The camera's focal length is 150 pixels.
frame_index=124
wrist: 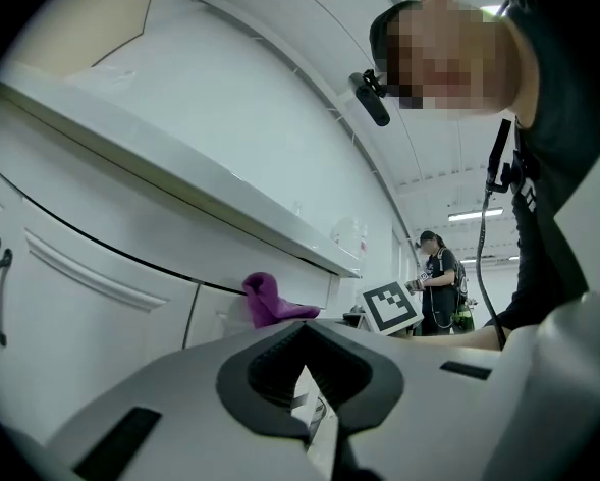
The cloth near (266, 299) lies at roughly 0.195 m from the camera.
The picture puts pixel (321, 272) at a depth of 0.364 m.
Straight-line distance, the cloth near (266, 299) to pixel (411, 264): 5.559 m.
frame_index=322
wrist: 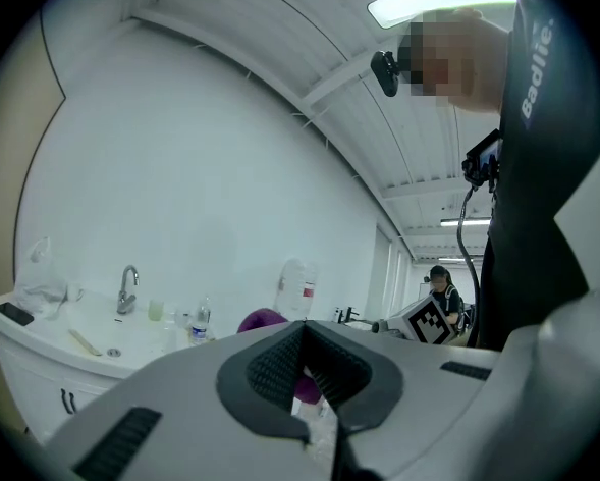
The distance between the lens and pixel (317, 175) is 1.547 m.
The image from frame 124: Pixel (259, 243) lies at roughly 0.253 m from the camera.
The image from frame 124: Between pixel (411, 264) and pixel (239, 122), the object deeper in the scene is pixel (411, 264).
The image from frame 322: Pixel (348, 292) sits 1.886 m from the camera.
